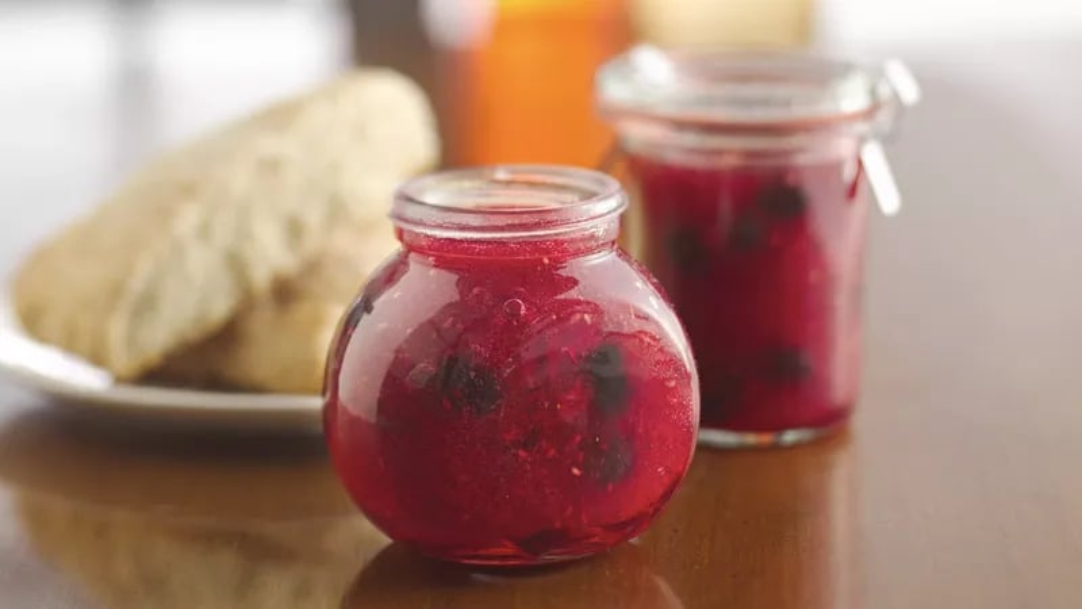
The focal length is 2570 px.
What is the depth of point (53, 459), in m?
0.597
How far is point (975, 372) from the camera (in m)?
0.643
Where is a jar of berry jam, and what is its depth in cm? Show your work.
Position in the image: (759, 219)
Edges: (735, 52), (789, 441)
Apparent size = √((789 − 735)² + (441 − 52)²) = 393 px
Actual size ≈ 9.0 cm
Distance = focal length × actual size ÷ apparent size = 2570 × 9.0 ÷ 393 = 58.9 cm
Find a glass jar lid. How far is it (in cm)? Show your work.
Position in the image: (751, 88)
Edges: (597, 85), (919, 94)
Apparent size = √((919 − 597)² + (94 − 85)²) = 322 px
Actual size ≈ 7.5 cm
Distance = focal length × actual size ÷ apparent size = 2570 × 7.5 ÷ 322 = 59.9 cm
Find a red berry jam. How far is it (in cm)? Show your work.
Position in the image: (511, 374)
Edges: (509, 168), (511, 563)
Apparent size = √((511 − 509)² + (563 − 168)²) = 395 px
Actual size ≈ 8.0 cm
Distance = focal length × actual size ÷ apparent size = 2570 × 8.0 ÷ 395 = 52.1 cm
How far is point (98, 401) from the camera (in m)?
0.598
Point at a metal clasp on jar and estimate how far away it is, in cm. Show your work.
Position in the image: (874, 148)
Edges: (879, 210), (900, 61)
Apparent size = √((900 − 879)² + (210 − 61)²) = 150 px
Actual size ≈ 3.5 cm
Distance = focal length × actual size ÷ apparent size = 2570 × 3.5 ÷ 150 = 60.0 cm
